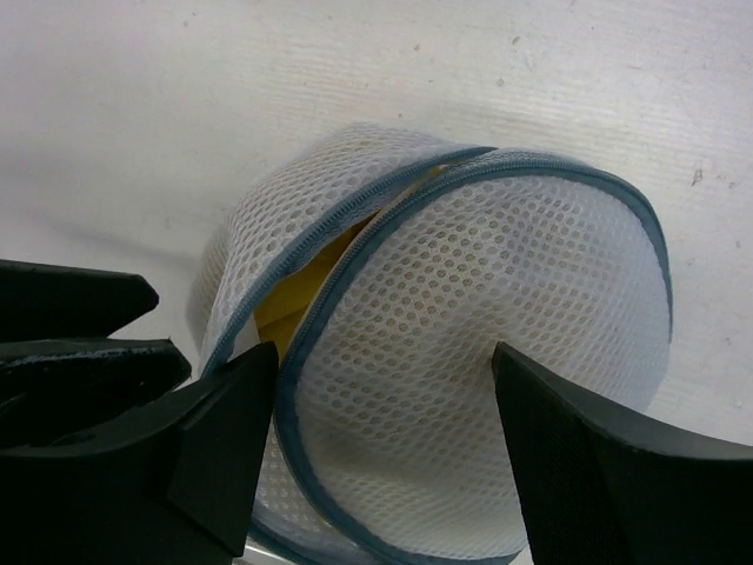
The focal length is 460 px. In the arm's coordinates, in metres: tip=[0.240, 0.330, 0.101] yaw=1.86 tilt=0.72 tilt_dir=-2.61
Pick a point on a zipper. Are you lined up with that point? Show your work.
Zipper: pixel (333, 284)
Spot straight below the gripper: (381, 345)
Error right in the image ≈ -0.009 m
Error up in the image ≈ 0.023 m
Image right, in the arm's axes = (cos(yaw), sin(yaw)) = (cos(1.86), sin(1.86)) = (-0.285, 0.958)
Image up, in the arm's axes = (-sin(yaw), cos(yaw)) = (-0.958, -0.285)
Move = error right × image right + error up × image up = -0.009 × (-0.285, 0.958) + 0.023 × (-0.958, -0.285) = (-0.019, -0.015) m
Goal = tip + move = (0.240, 0.330) + (-0.019, -0.015) = (0.221, 0.315) m
Length of the move = √((-0.019)² + (-0.015)²) = 0.024 m
Lined up (within 0.02 m)? 0.024 ≥ 0.02, so no
